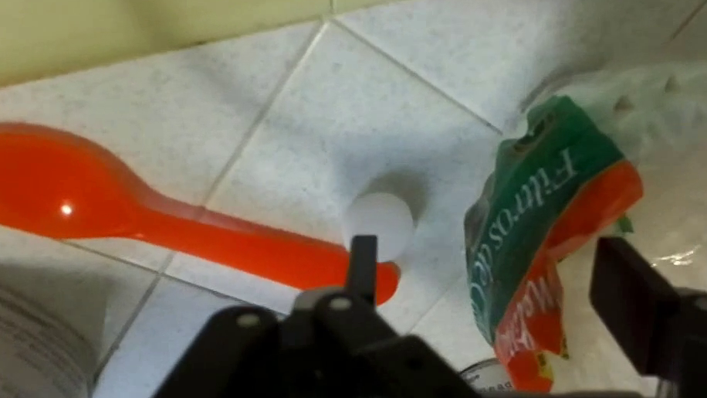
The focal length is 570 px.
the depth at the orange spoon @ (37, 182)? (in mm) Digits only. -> 166
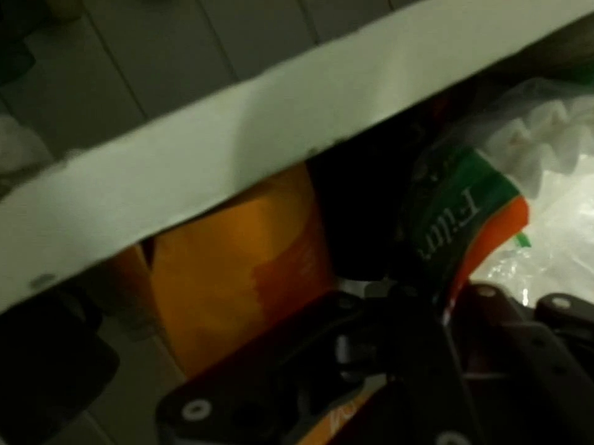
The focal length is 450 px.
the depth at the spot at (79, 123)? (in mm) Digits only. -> 387
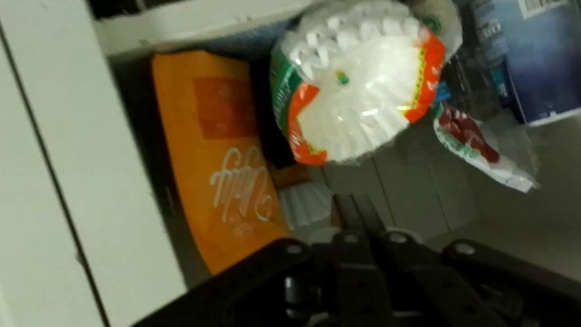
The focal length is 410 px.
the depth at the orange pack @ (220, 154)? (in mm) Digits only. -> 282
